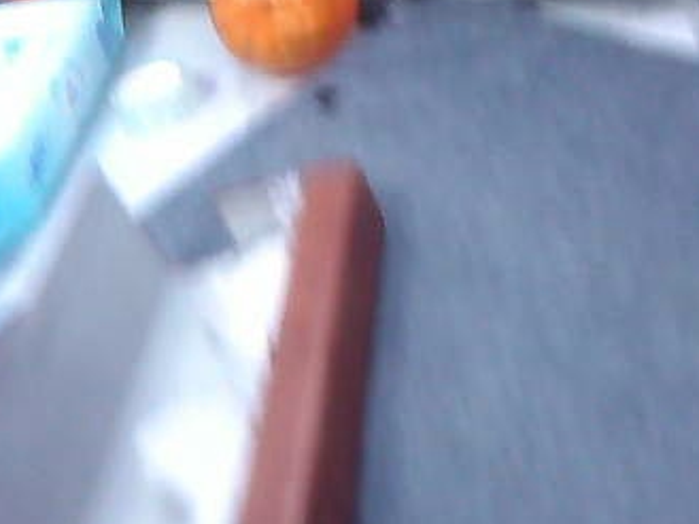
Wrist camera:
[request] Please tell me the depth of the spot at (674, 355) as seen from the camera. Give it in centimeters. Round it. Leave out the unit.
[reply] 29
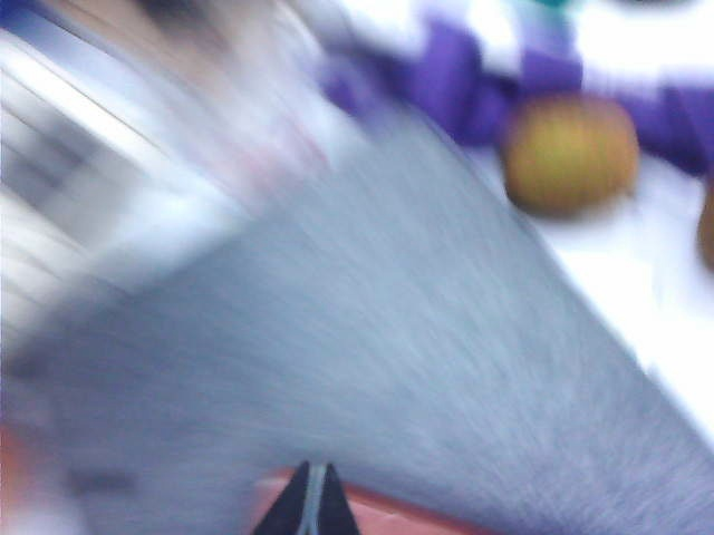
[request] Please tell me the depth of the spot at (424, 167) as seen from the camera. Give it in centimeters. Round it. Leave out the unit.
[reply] 28
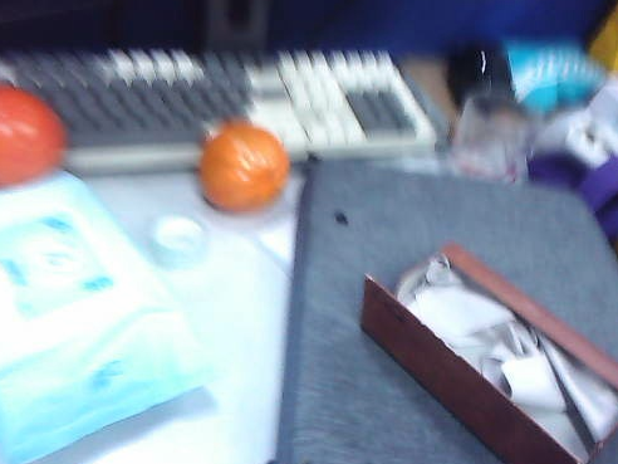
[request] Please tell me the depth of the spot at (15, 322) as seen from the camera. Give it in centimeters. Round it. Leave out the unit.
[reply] 34
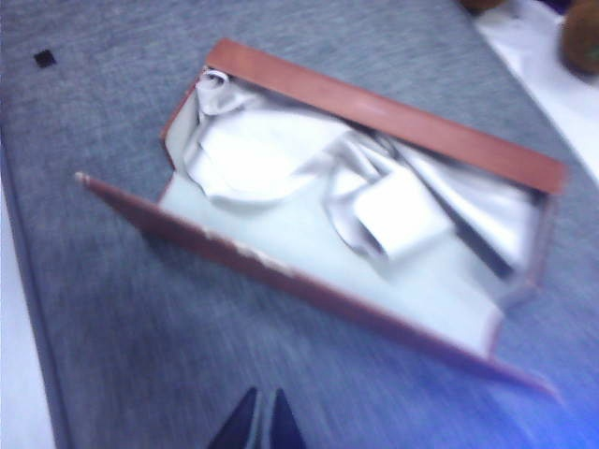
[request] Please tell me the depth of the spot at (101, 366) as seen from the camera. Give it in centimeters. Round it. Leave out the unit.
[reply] 16
